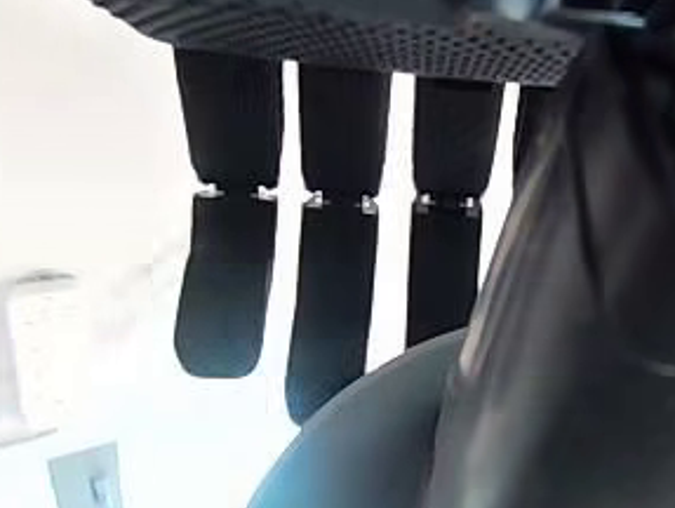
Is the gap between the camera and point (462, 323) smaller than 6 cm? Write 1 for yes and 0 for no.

0

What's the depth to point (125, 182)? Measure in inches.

Approx. 30.5 in.

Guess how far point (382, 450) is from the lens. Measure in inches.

Approx. 3.9 in.

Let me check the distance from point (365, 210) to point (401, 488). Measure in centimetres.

Approx. 6.9 cm.

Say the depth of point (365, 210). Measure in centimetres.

Approx. 15.0 cm.

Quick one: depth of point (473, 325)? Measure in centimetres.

Approx. 6.4 cm.

